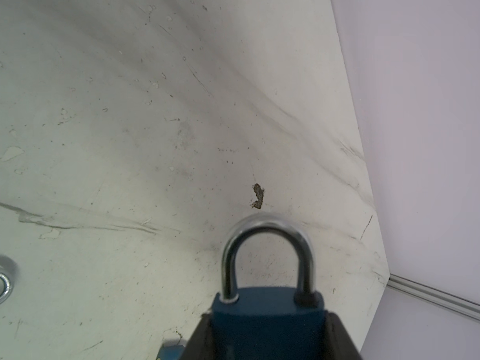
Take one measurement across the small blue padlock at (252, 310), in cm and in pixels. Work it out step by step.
Real span ≈ 3.6 cm
Edge pixels: (212, 309), (324, 313)
Apparent span = √((324 - 212)² + (313 - 309)²) = 112 px
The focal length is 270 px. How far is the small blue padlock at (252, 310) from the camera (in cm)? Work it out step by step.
Distance from the camera = focal length · real span / apparent span = 270 · 3.6 / 112 = 8.7 cm
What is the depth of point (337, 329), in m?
0.079
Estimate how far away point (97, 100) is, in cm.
19.8
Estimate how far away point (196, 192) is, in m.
0.269
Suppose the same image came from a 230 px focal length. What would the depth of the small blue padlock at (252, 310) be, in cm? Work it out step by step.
Distance from the camera = focal length · real span / apparent span = 230 · 3.6 / 112 = 7.4 cm
